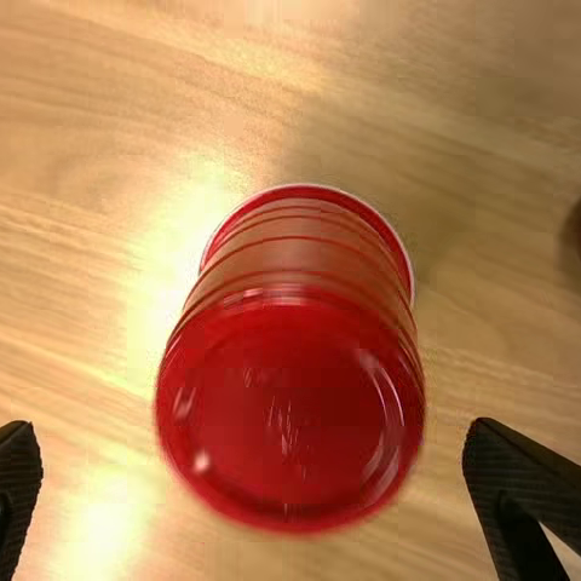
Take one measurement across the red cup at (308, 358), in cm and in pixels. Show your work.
Physical size ≈ 5.7 cm
Edge pixels: (164, 358), (418, 358)
Size in the image = 418 − 164 = 254 px
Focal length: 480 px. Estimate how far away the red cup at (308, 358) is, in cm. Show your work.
Depth = focal length × physical size / size in the image = 480 × 5.7 / 254 = 10.8 cm
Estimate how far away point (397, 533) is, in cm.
24.1
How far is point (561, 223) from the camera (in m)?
0.190
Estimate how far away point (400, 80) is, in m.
0.185
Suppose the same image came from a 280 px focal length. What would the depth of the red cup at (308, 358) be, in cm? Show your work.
Depth = focal length × physical size / size in the image = 280 × 5.7 / 254 = 6.3 cm
